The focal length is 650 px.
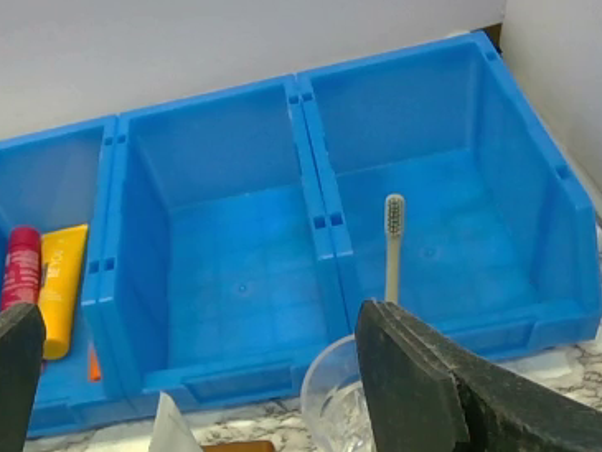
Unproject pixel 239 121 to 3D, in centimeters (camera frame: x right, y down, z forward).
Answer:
(-5.2, -8.8, 54.7)

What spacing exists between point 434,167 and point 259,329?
217 mm

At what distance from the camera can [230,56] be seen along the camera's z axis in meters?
0.708

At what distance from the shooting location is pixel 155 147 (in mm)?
552

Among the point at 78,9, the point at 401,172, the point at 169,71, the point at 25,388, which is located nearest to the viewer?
the point at 25,388

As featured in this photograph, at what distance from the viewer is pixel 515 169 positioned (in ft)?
1.586

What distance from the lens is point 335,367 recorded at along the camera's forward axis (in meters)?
0.383

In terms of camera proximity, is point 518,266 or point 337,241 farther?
point 518,266

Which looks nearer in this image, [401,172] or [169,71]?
[401,172]

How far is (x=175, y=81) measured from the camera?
0.716 meters

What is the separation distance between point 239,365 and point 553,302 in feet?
0.654

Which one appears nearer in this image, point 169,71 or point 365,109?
point 365,109

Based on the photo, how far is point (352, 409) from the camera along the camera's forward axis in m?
0.438

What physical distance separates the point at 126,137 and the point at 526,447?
0.482 metres

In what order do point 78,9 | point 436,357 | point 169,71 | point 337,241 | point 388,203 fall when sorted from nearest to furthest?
point 436,357, point 388,203, point 337,241, point 78,9, point 169,71

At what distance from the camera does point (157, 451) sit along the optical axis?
261 mm

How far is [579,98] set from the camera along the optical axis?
611 mm

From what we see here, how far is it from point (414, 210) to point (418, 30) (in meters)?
0.268

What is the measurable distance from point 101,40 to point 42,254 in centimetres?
24.1

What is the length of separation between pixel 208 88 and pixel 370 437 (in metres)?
0.450

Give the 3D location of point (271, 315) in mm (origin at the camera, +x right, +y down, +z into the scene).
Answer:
(-24, 70, 508)

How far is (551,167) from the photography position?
0.420m

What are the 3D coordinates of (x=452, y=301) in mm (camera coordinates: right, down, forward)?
(110, 55, 492)
